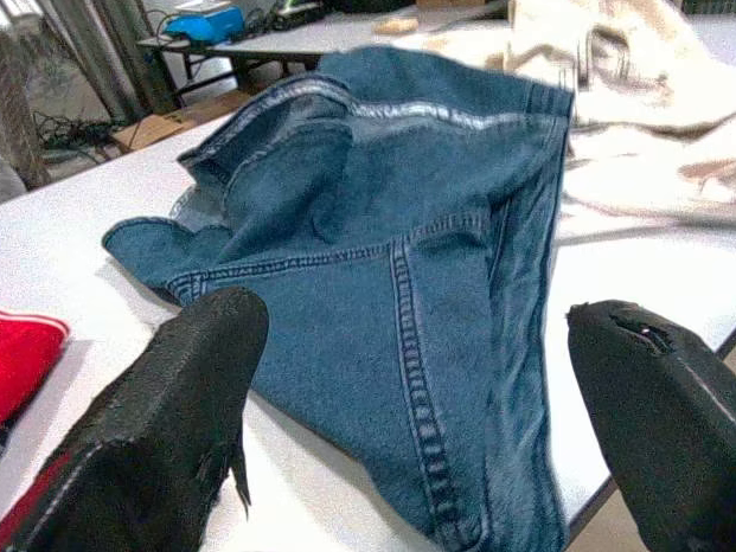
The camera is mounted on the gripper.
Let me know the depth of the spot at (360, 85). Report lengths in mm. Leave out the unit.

394

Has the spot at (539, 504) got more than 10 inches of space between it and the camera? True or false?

false

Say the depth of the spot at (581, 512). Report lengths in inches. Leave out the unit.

6.7

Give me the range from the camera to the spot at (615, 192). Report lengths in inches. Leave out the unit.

12.1

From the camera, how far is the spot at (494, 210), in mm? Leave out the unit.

298

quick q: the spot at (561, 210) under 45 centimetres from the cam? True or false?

true

